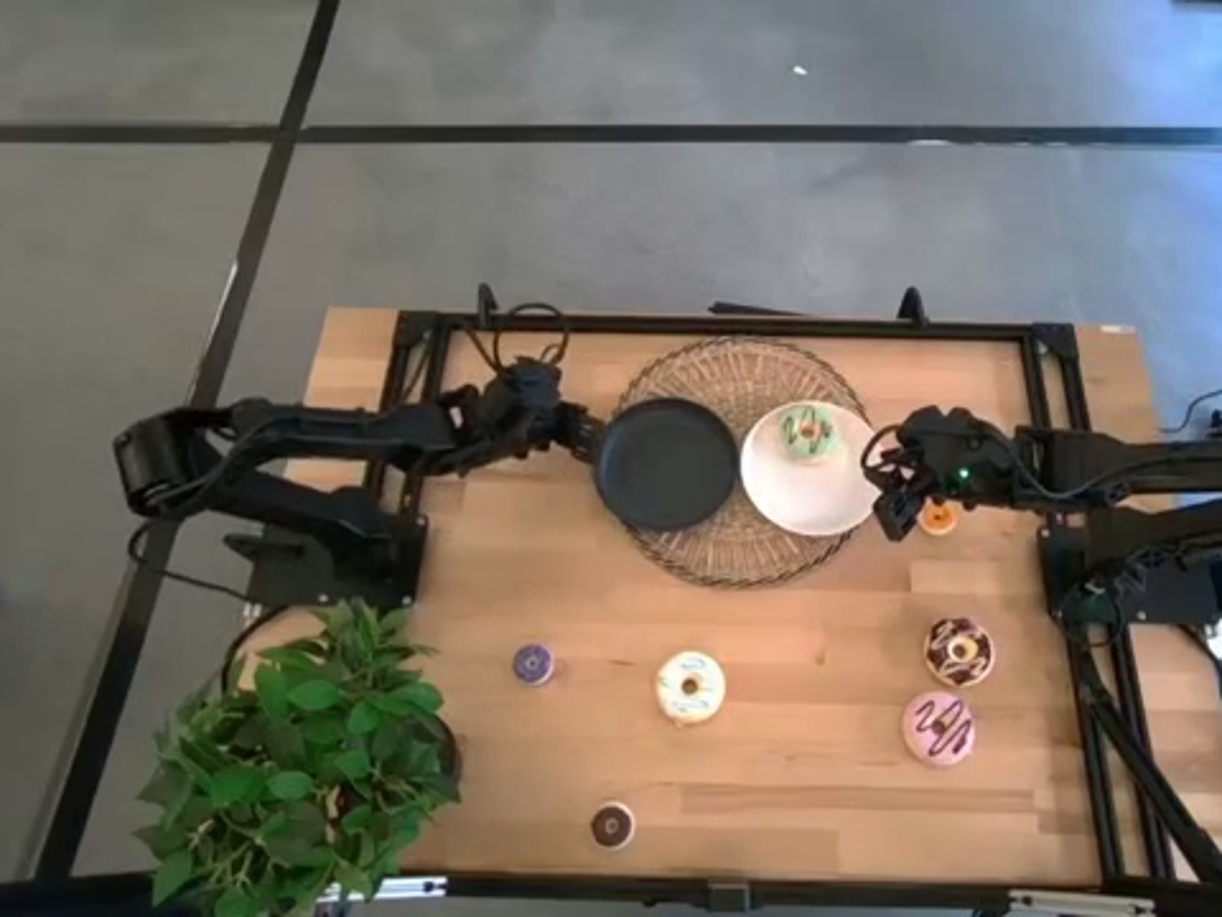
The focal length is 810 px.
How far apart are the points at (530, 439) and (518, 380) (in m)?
0.11
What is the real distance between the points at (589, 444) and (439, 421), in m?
0.18
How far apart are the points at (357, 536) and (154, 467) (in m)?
0.25
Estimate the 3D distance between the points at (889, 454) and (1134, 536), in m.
0.28
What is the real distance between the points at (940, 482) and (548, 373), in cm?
46.7
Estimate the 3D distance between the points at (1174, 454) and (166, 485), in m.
0.89
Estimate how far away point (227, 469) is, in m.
0.70
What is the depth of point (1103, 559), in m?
0.91
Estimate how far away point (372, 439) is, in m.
0.80
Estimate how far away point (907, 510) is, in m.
0.89
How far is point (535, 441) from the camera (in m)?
0.97
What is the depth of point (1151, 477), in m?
0.75
